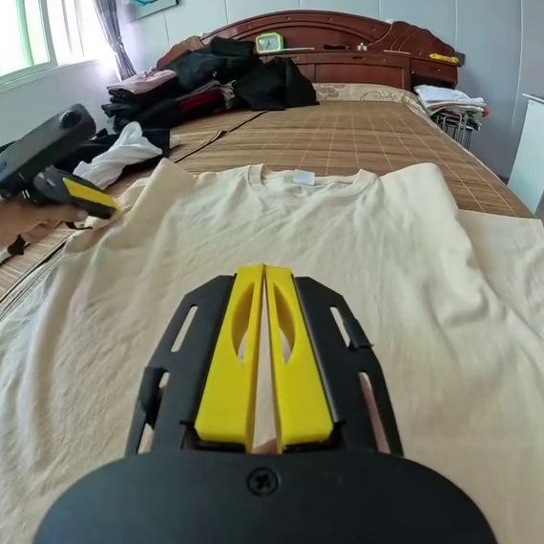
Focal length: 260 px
In the comparison between point (309, 164) and point (47, 267), the closer to the camera is point (47, 267).
A straight line from point (322, 241) to point (326, 276) would be 0.060 m long.
Depth-wise, of point (97, 71) and point (431, 278), the nearer is point (431, 278).
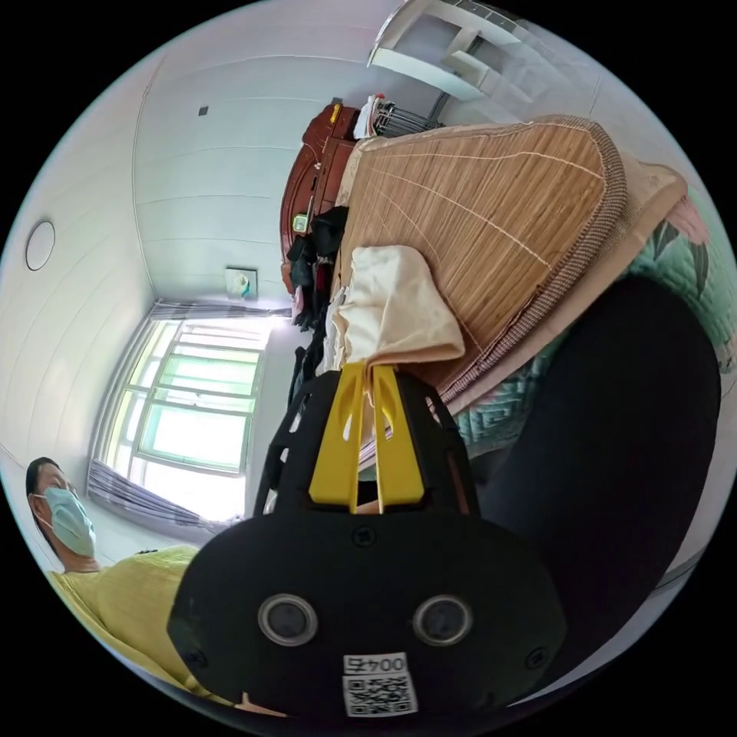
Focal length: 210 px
In the comparison between point (501, 321) and point (300, 192), the closer to the camera is point (501, 321).
A straight line from point (487, 229) to point (501, 321) would be 0.083 m long.
Depth-wise, of point (487, 229) and point (215, 279), the nearer is point (487, 229).
